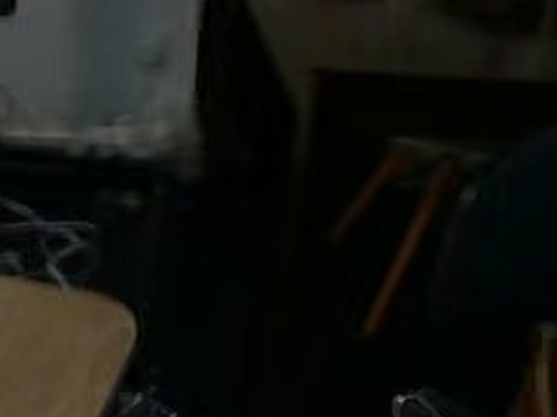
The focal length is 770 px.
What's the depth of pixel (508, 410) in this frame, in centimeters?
62.4cm.

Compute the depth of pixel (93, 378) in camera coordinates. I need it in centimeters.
31.5cm.

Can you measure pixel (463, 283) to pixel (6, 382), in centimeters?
38.2cm.

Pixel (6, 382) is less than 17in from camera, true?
Yes.

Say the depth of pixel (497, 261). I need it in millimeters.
593mm.

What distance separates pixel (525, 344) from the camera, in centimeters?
60.5cm.

